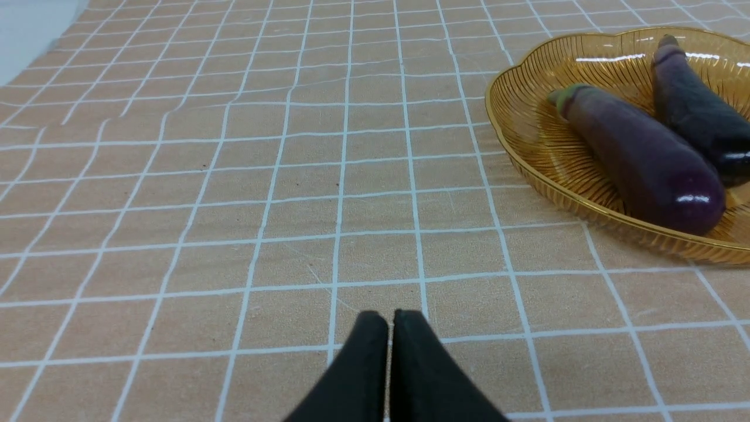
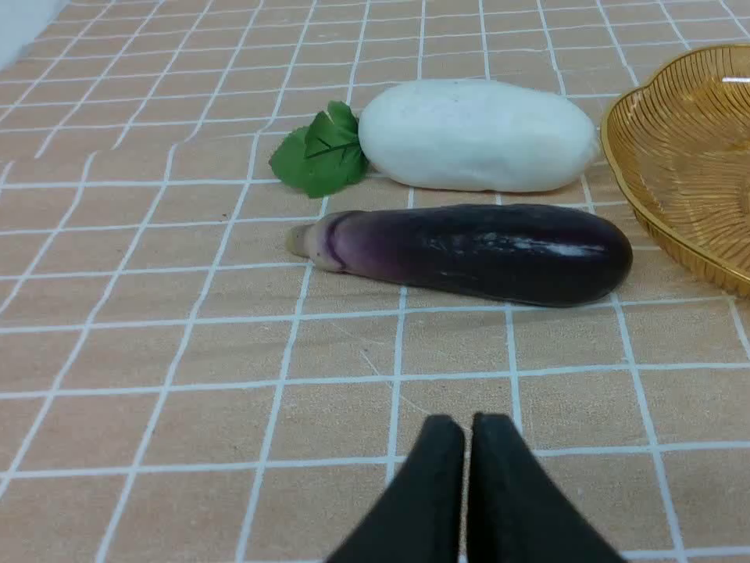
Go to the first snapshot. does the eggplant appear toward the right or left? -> right
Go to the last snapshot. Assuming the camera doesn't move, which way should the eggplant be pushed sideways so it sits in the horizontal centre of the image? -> left
